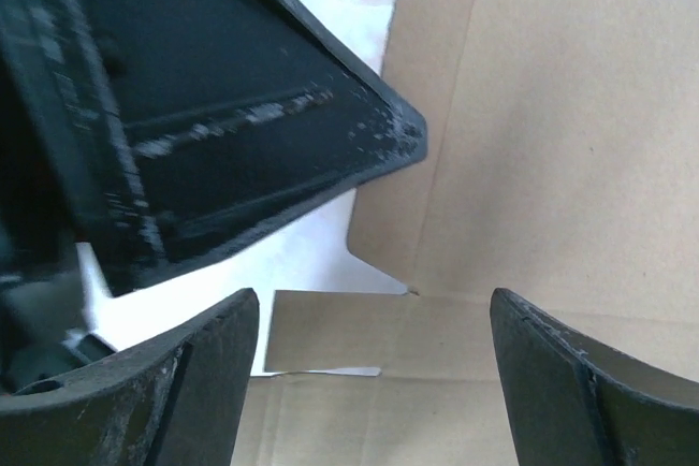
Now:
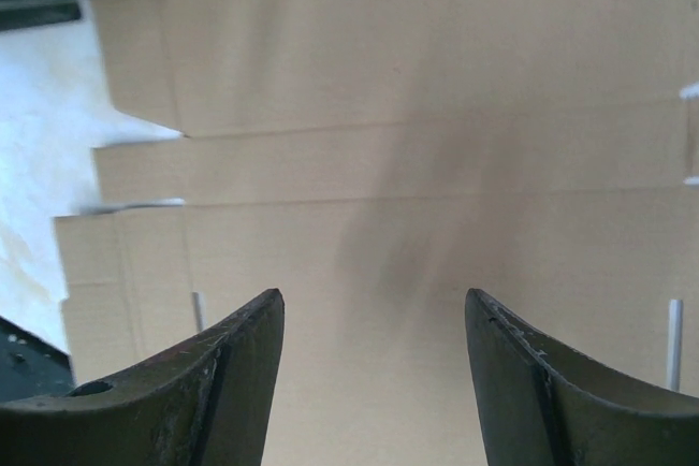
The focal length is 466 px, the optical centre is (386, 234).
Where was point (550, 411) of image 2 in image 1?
on the gripper
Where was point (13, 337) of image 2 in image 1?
hidden
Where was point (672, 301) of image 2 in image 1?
out of view
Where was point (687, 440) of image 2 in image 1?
on the gripper
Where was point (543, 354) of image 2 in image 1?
on the gripper
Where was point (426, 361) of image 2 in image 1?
out of view
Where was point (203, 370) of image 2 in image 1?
on the gripper
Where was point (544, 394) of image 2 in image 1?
on the gripper
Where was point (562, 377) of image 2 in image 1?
on the gripper
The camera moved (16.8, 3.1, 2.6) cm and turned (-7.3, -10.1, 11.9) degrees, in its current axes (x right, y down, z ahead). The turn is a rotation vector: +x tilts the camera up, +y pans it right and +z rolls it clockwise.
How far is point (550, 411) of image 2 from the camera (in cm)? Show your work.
In image 1: it moves with the camera, so can't triangulate
Estimated depth ≈ 7.6 cm
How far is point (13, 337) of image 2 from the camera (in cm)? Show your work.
In image 1: hidden, so can't triangulate
Estimated depth ≈ 25.0 cm
